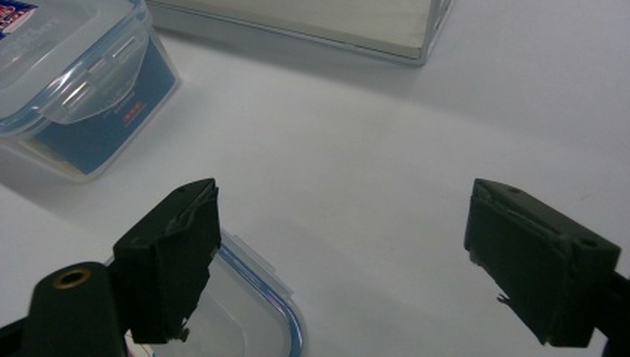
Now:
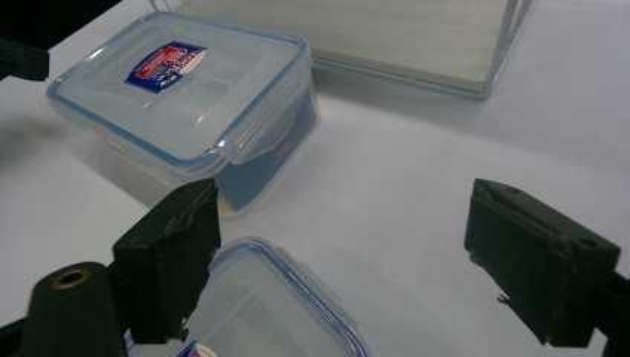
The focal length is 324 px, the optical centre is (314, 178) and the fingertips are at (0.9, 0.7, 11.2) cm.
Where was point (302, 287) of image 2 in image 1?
[232, 259]
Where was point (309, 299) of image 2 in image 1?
[240, 270]
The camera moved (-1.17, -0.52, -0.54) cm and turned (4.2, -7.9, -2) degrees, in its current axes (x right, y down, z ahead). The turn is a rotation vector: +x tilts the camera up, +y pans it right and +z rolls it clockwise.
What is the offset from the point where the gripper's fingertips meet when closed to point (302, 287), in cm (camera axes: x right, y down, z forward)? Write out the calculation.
Same point in image 1: (232, 259)
Lens distortion: small
Corrected for the turn = (232, 259) rotated by (-4.2, 7.9, 2) degrees = (274, 280)
Parallax in x = 274 - 302 = -28 px
Pixels from centre = 274 - 314 = -40 px
Depth = (focal length * move right - pixels from centre * move ahead) / parallax = (324 * (-1.17) - (-40) * (-0.54)) / (-28) = (-379.08 - 21.6) / (-28) = -400.68 / (-28) = 14.3 cm
Right of the camera = (x - centre x) * depth / focal length = (302 - 314) * 14.3 / 324 = -0.5 cm
Down from the camera = (y - centre y) * depth / focal length = (287 - 178) * 14.3 / 324 = 4.8 cm
From the fingertips = (right, down, depth) - fingertips = (-0.5, 4.8, 14.3) - (0.9, 0.7, 11.2) = (-1.4, 4.1, 3.1) cm
Between the fingers? no
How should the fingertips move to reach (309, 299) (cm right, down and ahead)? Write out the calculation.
Same point in image 1: (240, 270)
Lens distortion: small
Corrected for the turn = (240, 270) rotated by (-4.2, 7.9, 2) degrees = (281, 292)
Parallax in x = 281 - 309 = -28 px
Pixels from centre = 281 - 314 = -33 px
Depth = (focal length * move right - pixels from centre * move ahead) / parallax = (324 * (-1.17) - (-33) * (-0.54)) / (-28) = (-379.08 - 17.82) / (-28) = -396.9 / (-28) = 14.2 cm
Right of the camera = (x - centre x) * depth / focal length = (309 - 314) * 14.2 / 324 = -0.2 cm
Down from the camera = (y - centre y) * depth / focal length = (299 - 178) * 14.2 / 324 = 5.3 cm
From the fingertips = (right, down, depth) - fingertips = (-0.2, 5.3, 14.2) - (0.9, 0.7, 11.2) = (-1.1, 4.6, 3.0) cm
Between the fingers? no
